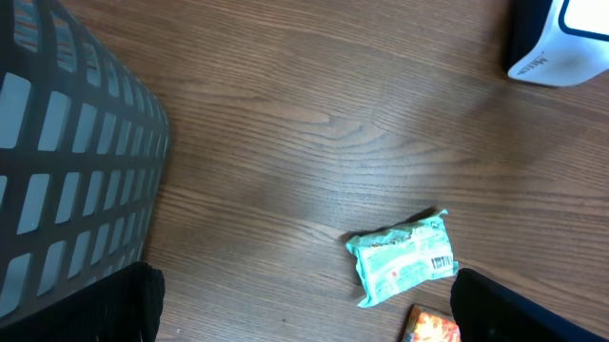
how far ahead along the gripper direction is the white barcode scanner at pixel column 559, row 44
about 10.1in
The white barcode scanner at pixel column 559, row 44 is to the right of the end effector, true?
yes
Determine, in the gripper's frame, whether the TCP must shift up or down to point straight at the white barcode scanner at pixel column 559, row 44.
up
